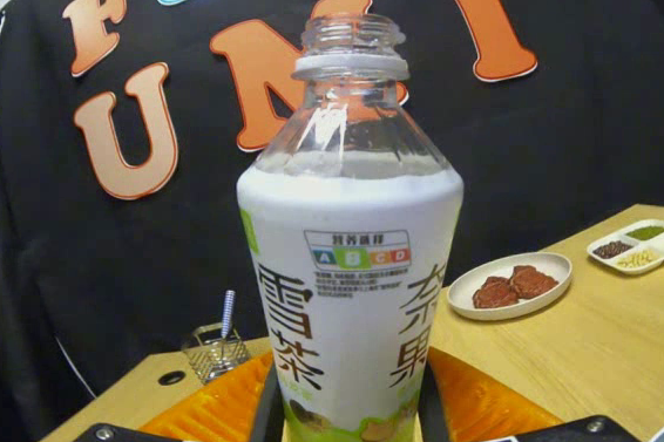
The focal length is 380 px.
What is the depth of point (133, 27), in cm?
71.5
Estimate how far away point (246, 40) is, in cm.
68.7
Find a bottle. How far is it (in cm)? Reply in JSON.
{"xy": [347, 189], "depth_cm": 7.8}
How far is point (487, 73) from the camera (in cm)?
69.1
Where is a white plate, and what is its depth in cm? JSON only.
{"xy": [551, 263], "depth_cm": 53.4}
